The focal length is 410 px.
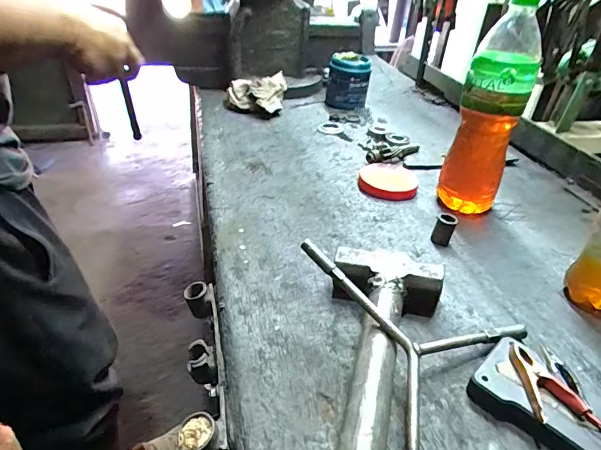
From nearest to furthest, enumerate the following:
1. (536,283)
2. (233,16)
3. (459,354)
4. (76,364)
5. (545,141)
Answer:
(459,354) → (536,283) → (76,364) → (545,141) → (233,16)

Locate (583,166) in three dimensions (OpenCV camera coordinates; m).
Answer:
(0.442, -0.092, 0.644)

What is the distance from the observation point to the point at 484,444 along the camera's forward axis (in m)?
0.312

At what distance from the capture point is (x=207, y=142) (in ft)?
2.476

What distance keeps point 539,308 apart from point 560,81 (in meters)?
0.852

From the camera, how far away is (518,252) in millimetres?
523

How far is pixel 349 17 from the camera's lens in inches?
53.23

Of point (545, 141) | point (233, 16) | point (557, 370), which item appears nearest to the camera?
point (557, 370)

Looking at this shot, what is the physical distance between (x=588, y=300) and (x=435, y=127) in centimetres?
54.7

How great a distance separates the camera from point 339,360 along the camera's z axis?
37.4 cm

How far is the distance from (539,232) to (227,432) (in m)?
0.470

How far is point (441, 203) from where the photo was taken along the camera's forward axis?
0.612 meters

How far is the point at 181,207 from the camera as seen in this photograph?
217.2 cm

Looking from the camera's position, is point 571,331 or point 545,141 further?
point 545,141

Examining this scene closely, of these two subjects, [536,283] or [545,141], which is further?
[545,141]

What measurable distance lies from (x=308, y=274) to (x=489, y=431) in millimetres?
230

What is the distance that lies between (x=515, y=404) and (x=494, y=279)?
180 millimetres

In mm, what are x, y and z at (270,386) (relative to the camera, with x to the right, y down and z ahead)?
(-25, 135, 345)

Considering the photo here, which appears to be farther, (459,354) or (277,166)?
(277,166)

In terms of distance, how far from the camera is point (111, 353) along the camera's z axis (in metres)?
0.717

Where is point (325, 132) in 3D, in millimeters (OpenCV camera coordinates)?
(49, -183, 818)

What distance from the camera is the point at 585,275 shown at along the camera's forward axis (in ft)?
1.403

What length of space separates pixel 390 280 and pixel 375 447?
0.164m
